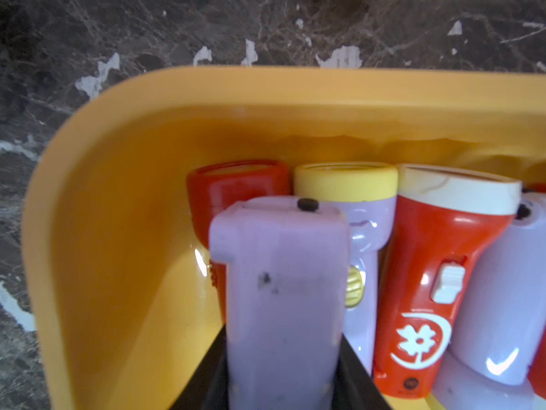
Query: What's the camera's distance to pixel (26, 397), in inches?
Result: Estimated at 6.7 inches.
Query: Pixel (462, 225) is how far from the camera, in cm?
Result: 8.7 centimetres or so.
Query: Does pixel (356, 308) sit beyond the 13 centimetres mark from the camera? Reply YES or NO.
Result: NO.
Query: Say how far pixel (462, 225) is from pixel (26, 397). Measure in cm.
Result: 28.9 centimetres or so.
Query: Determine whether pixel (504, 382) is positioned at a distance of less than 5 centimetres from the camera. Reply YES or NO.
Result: NO.
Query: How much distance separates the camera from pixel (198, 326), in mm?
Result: About 144 millimetres from the camera.
